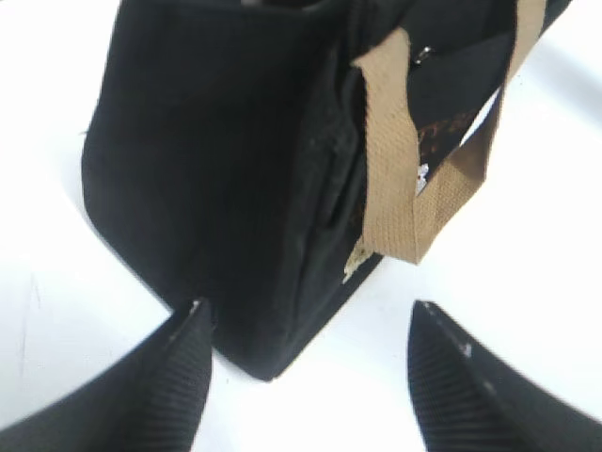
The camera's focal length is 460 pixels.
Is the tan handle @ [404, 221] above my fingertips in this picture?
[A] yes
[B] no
A
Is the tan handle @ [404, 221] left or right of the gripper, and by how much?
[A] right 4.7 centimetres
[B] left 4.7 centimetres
A
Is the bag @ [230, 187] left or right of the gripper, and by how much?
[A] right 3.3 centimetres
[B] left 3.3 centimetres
B
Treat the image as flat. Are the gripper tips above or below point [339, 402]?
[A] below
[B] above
B
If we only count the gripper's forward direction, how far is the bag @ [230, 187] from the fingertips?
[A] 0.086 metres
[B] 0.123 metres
A
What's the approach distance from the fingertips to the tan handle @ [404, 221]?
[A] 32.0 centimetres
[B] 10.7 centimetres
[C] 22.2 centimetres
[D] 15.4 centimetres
B
